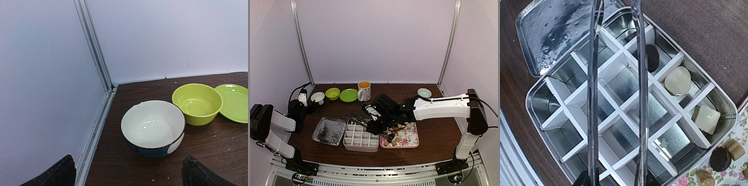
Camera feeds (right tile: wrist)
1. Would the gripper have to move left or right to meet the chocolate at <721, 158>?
Right.
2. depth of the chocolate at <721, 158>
About 14.8 cm.
